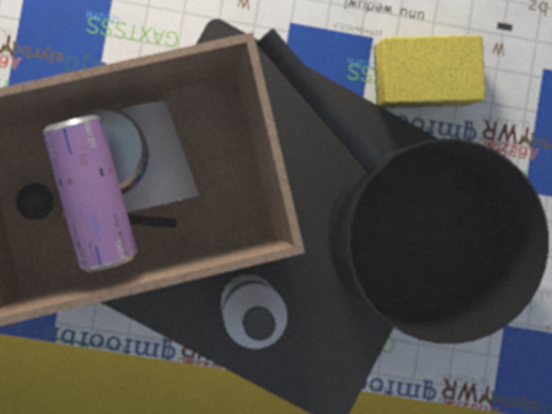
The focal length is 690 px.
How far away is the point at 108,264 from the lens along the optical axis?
0.604 meters

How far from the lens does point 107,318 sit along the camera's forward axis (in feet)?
2.504

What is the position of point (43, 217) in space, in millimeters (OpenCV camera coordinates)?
(-248, 11, 728)

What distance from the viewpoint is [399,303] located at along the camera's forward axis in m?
0.795

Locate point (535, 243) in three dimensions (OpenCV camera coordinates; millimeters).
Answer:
(260, 36, 717)

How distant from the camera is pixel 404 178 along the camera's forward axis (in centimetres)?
79.4

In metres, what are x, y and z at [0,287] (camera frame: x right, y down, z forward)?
(-0.275, 0.081, 0.682)

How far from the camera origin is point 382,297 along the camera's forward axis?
793 mm

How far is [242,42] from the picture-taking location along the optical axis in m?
0.607

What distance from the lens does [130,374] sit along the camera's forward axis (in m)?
1.447

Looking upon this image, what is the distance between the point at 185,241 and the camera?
76.8 cm

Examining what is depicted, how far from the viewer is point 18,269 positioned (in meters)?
0.748

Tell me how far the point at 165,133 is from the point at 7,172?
0.190 meters
